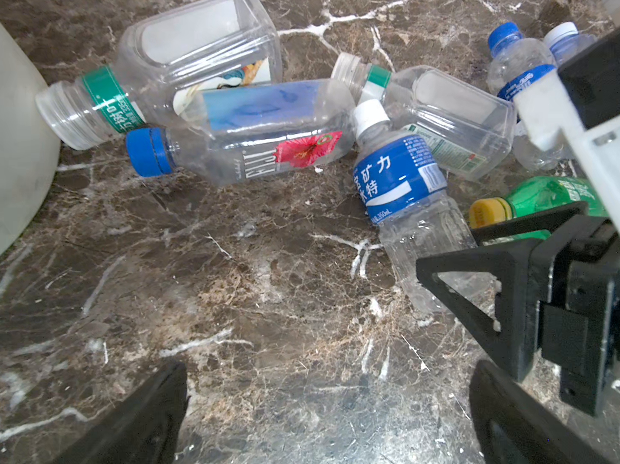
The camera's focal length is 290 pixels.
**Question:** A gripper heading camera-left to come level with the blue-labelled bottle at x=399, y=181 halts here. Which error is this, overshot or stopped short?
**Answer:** Overshot

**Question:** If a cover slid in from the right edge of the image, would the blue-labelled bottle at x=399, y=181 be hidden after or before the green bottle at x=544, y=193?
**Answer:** After

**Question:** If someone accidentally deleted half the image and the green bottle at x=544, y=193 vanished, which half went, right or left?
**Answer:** Right

